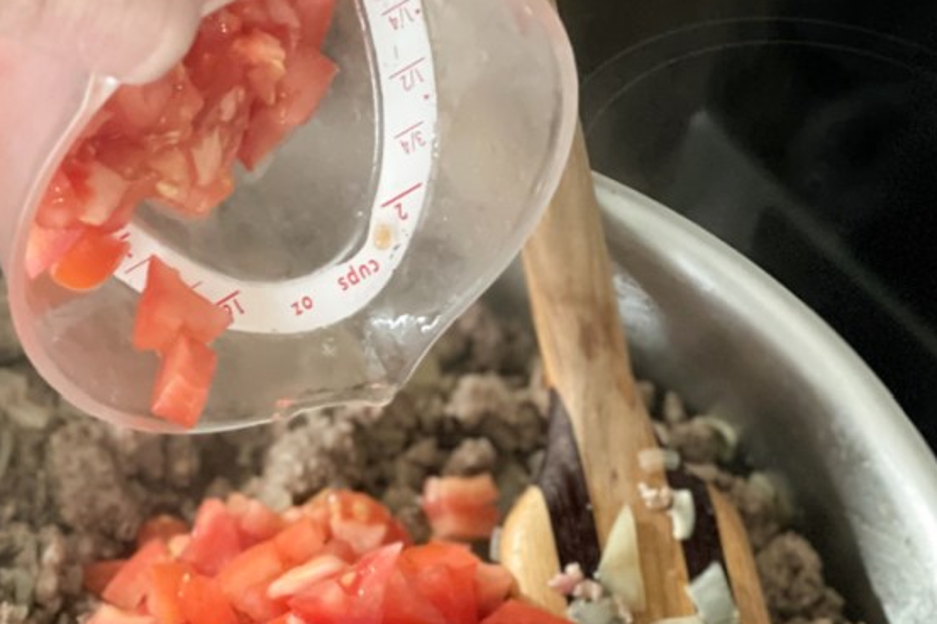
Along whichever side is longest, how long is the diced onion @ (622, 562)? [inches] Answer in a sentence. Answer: Judging from the image, the diced onion @ (622, 562) is about 0.8 inches long.
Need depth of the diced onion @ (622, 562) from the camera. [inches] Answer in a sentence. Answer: The diced onion @ (622, 562) is at a depth of 22.0 inches.
